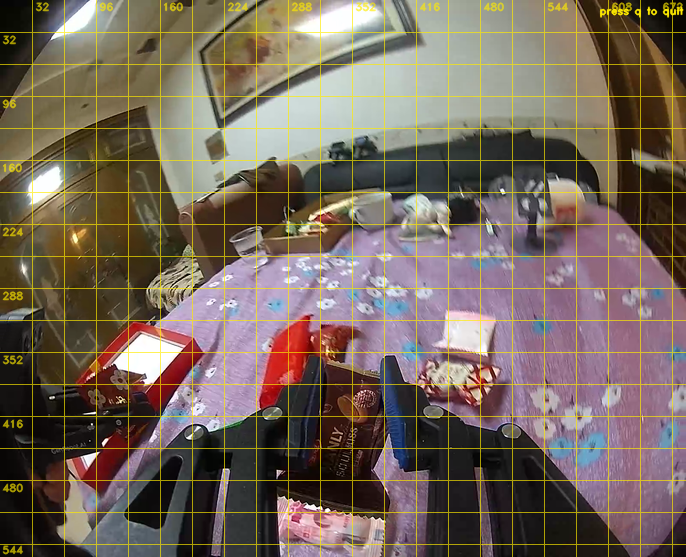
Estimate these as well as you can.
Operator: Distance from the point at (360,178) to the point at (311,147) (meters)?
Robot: Best guess: 0.60 m.
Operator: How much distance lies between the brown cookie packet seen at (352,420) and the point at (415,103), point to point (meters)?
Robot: That's roughly 1.74 m.
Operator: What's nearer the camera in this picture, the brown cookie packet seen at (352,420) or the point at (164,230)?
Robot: That would be the brown cookie packet seen at (352,420).
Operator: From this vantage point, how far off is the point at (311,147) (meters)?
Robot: About 1.74 m.
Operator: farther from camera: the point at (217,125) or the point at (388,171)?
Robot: The point at (217,125) is further away.
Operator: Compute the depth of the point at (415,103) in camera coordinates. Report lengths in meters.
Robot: Roughly 1.27 m.
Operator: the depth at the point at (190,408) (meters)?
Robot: That's 0.24 m.
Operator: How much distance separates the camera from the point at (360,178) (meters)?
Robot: I'd say 1.46 m.
